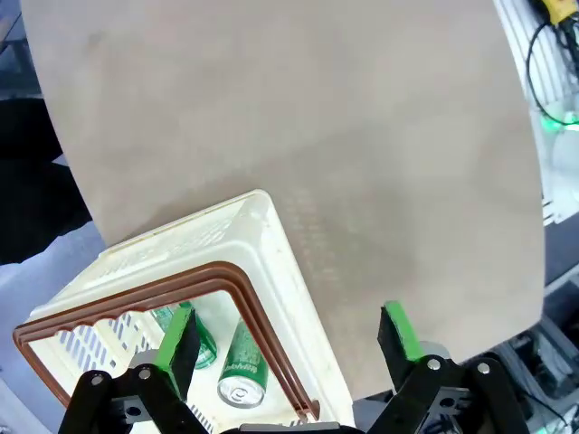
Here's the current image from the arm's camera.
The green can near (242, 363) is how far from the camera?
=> 32.1 cm.
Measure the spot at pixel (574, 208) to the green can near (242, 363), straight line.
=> 68.7 cm.
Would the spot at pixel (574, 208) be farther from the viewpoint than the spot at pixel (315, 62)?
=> Yep.
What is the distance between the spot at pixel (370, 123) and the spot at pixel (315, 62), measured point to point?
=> 9.1 cm.
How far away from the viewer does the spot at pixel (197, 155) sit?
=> 36.4 cm.
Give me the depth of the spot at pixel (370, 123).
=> 34.9 cm.
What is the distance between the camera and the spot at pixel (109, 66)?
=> 32.7 cm.
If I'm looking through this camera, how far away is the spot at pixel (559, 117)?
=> 44.9 cm.
